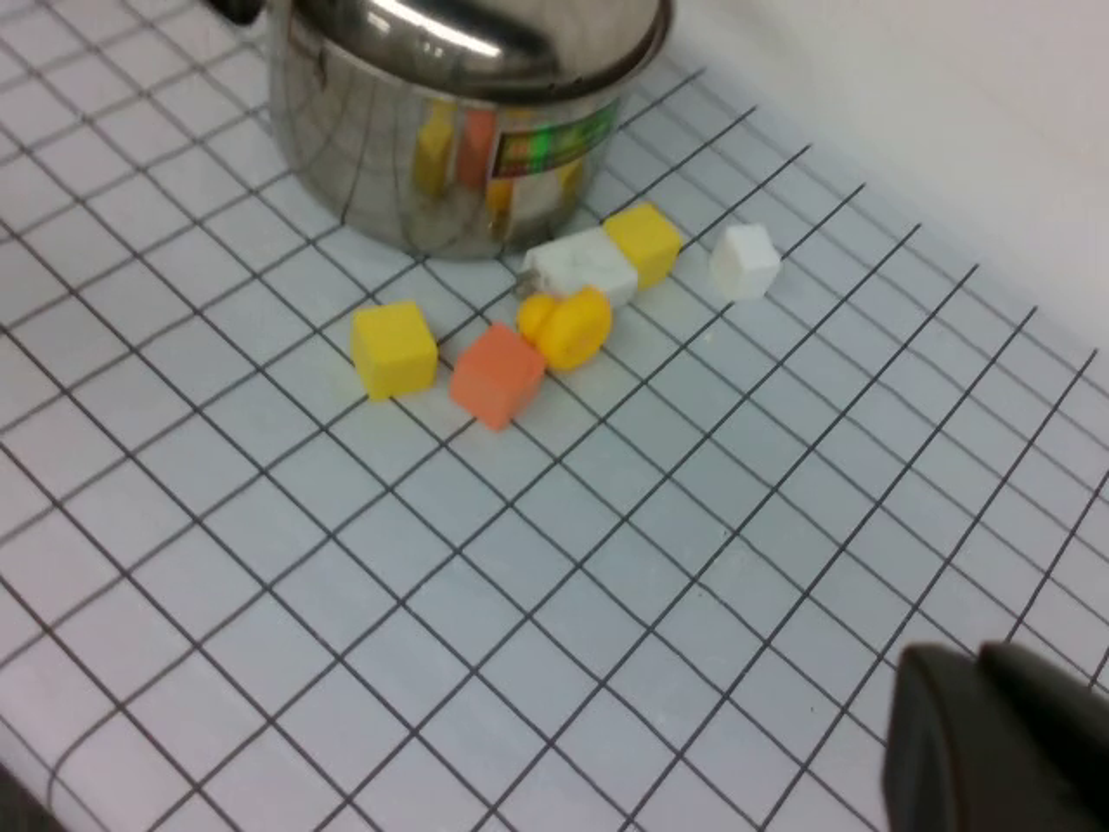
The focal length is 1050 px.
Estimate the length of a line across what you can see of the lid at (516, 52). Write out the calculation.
Actual size ≈ 16.1 cm
Edge pixels: (350, 52), (655, 52)
Apparent size = 655 - 350 = 305 px
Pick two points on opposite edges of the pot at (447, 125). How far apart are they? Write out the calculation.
Actual size ≈ 19.4 cm
Edge pixels: (274, 129), (614, 129)
Apparent size = 614 - 274 = 340 px
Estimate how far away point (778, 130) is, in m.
0.766
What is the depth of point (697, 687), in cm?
52.4
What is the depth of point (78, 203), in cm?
58.6
